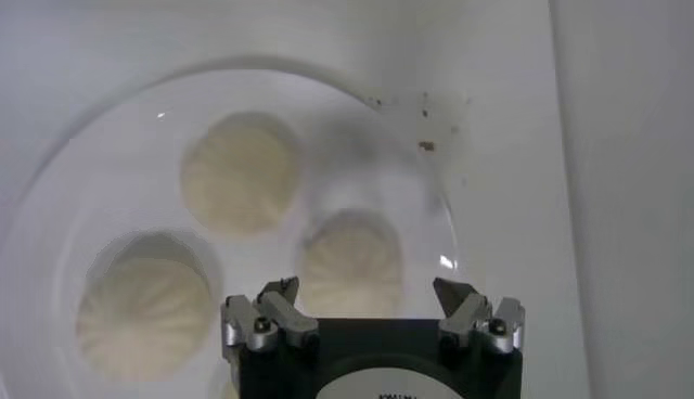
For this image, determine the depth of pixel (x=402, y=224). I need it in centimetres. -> 30.1 centimetres
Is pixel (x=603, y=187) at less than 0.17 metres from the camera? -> No
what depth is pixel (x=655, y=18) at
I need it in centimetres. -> 29.4 centimetres
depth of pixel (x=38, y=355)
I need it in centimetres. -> 22.7 centimetres
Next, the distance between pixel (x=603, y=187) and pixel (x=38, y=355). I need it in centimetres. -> 47.3 centimetres
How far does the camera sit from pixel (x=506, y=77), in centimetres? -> 34.3 centimetres
